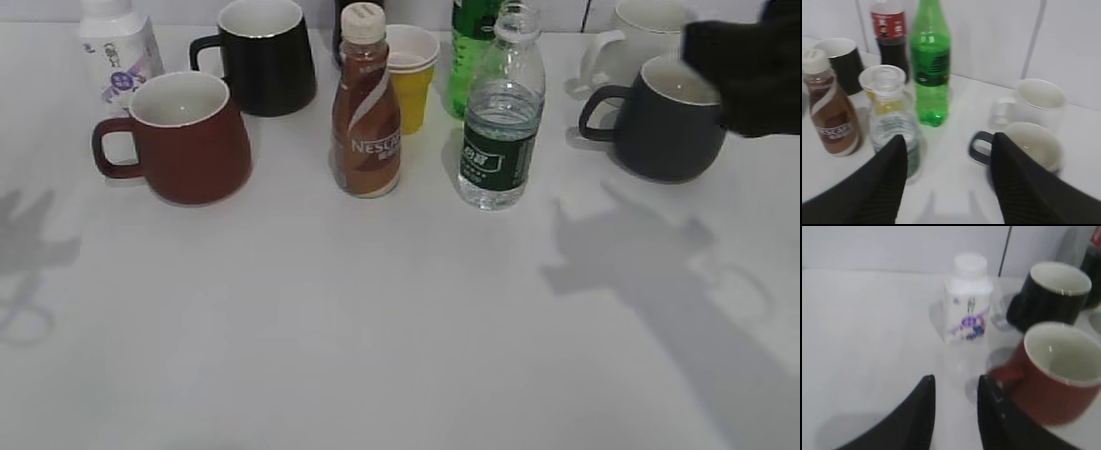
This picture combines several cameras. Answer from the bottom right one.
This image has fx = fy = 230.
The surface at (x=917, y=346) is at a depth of 0.317 meters.
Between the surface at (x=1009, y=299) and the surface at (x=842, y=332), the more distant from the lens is the surface at (x=1009, y=299).
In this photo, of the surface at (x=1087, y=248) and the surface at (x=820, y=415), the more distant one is the surface at (x=1087, y=248).
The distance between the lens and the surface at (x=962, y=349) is 0.318 meters.
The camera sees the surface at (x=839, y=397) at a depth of 0.257 meters.
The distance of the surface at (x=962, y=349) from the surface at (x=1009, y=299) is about 0.152 meters.
